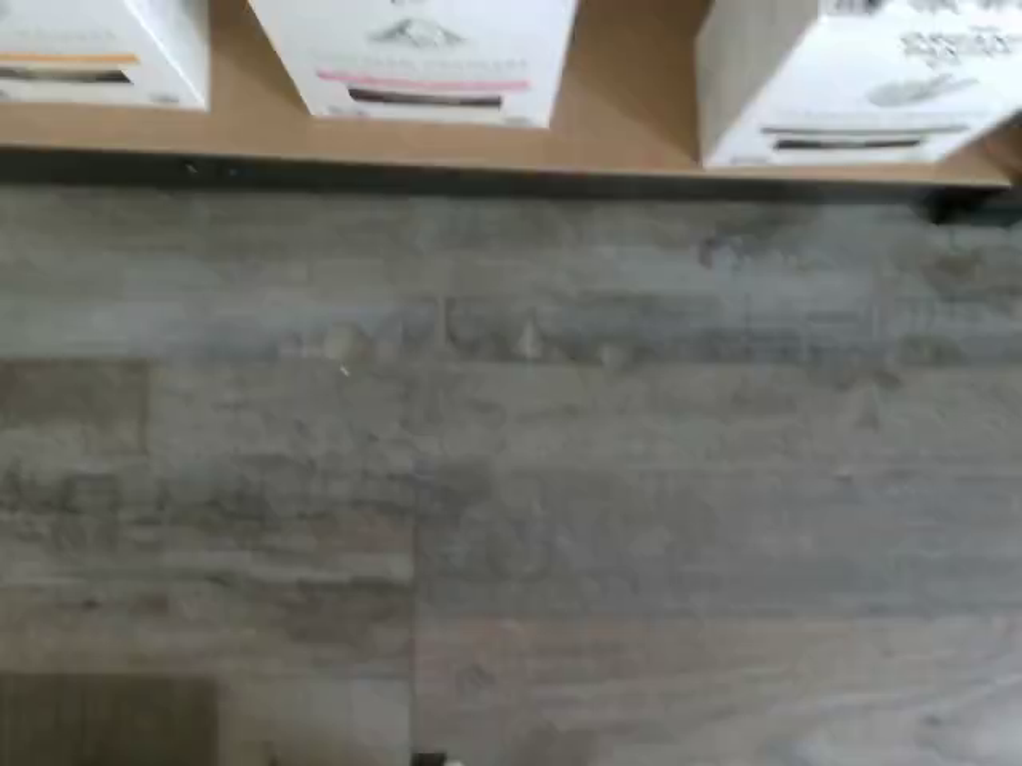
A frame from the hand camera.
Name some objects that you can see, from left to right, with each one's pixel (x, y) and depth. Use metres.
- white cardboard box: [152, 53]; 0.415 m
- white cardboard box: [459, 61]; 0.398 m
- wooden shelf: [628, 107]; 0.492 m
- white cardboard box: [781, 82]; 0.368 m

